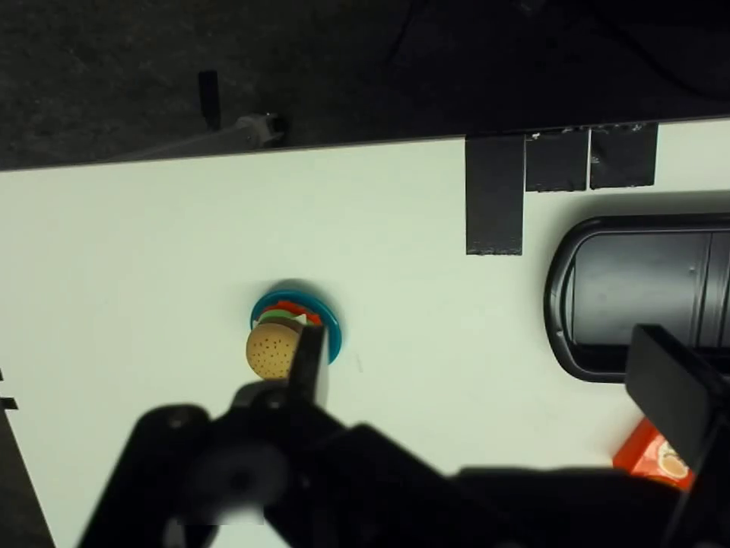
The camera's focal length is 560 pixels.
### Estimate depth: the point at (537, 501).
~4 in.

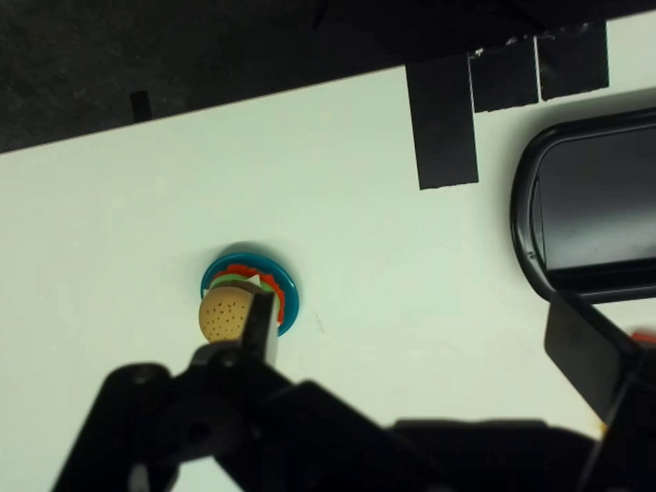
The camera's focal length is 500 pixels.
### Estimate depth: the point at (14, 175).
~19 in.

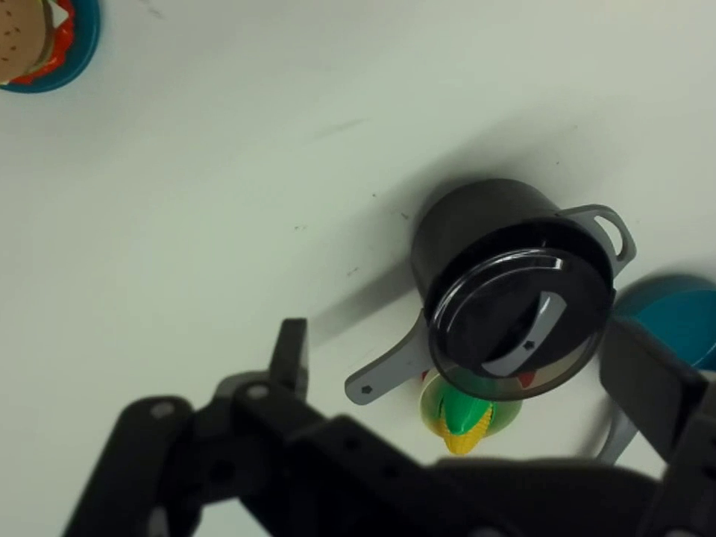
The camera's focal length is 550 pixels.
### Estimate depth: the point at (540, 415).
~20 in.

